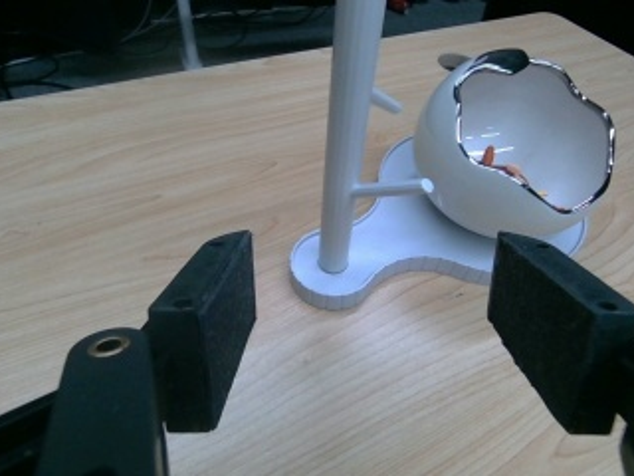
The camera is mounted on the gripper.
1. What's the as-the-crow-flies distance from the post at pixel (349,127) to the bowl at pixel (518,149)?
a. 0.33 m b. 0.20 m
b
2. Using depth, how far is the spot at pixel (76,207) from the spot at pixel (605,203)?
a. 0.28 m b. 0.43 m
b
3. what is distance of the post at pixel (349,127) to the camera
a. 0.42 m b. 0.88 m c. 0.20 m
c
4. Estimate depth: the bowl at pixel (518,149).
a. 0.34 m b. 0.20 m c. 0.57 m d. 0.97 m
a
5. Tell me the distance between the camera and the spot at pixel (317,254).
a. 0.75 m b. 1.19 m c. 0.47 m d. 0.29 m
d
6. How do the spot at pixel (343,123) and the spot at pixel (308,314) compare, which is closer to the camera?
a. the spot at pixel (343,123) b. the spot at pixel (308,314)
a
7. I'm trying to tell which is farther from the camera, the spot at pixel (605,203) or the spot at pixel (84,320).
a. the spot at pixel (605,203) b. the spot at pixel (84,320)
a
